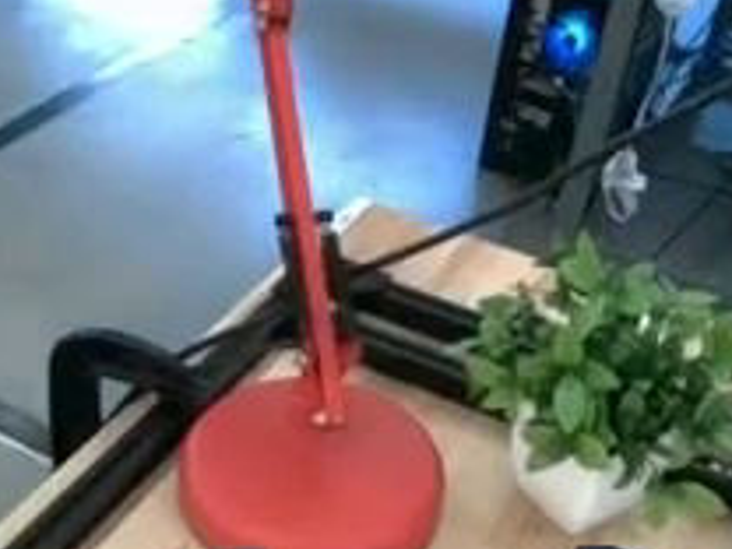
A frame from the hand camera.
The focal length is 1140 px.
The distance between the lens and the small potted plant at x=621, y=385 is 58 centimetres.
The surface at x=455, y=339 lies at roughly 76 centimetres from the camera.
Looking through the camera, the surface at x=19, y=300 is about 220 centimetres away.
By my estimate, the surface at x=543, y=350 is 58 centimetres from the camera.
From the lens, the surface at x=170, y=293 is about 228 centimetres away.
